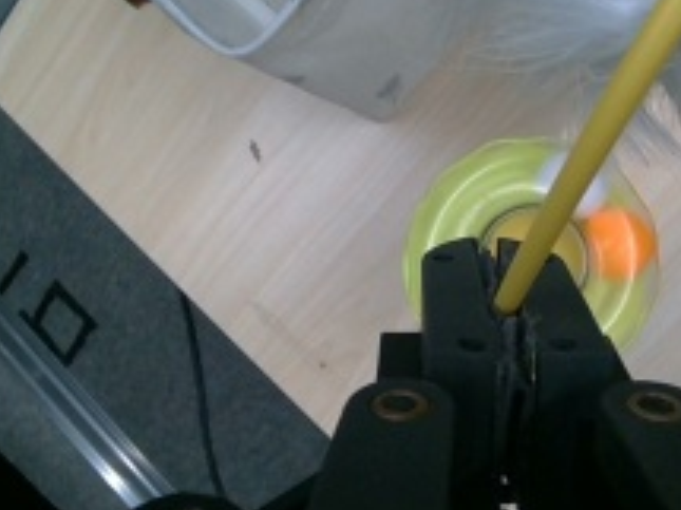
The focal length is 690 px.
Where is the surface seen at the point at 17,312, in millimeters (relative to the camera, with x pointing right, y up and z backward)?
(-598, -107, -1362)

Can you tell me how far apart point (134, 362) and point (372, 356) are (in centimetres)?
91.4

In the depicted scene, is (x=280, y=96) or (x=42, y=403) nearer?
(x=280, y=96)

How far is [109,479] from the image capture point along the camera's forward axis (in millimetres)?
1310

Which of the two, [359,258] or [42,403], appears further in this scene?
[42,403]

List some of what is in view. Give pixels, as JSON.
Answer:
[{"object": "orange ball", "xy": [619, 245]}, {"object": "thin yellow wand", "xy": [644, 52]}]

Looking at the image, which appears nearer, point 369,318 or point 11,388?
point 369,318

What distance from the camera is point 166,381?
1.25 meters

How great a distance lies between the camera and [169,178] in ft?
1.65

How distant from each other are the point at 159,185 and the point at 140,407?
866 mm

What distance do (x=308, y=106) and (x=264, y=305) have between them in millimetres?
139

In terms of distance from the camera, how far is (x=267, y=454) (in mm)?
1194

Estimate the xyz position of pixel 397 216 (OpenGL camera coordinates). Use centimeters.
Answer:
(3.8, 2.5, -44.5)

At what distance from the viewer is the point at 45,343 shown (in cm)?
134.3

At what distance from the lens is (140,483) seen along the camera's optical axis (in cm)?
128.7

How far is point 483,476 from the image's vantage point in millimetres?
86

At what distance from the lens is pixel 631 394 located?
73mm

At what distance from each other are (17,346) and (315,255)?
108.8 cm
